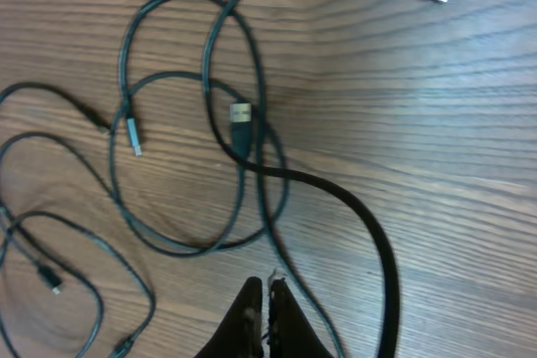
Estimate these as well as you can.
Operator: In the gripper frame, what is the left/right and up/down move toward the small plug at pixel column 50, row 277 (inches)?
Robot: The gripper should go 8.8 in to the left and 6.4 in down.
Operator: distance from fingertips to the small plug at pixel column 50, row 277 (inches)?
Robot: 12.9 in in a straight line.
